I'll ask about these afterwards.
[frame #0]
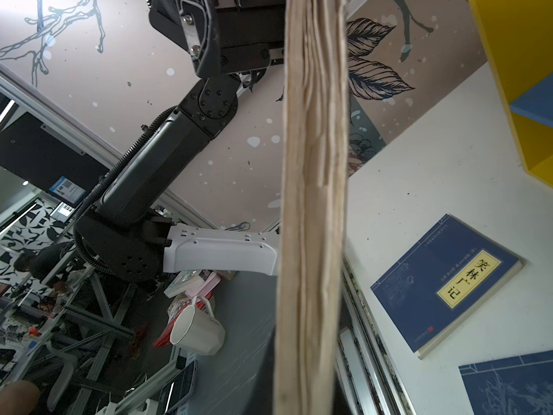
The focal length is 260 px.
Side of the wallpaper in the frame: left.
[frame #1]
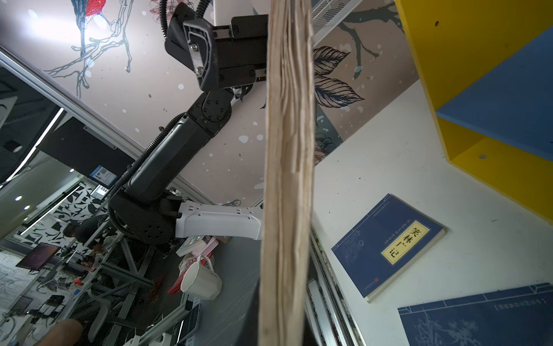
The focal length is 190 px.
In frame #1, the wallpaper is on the left.
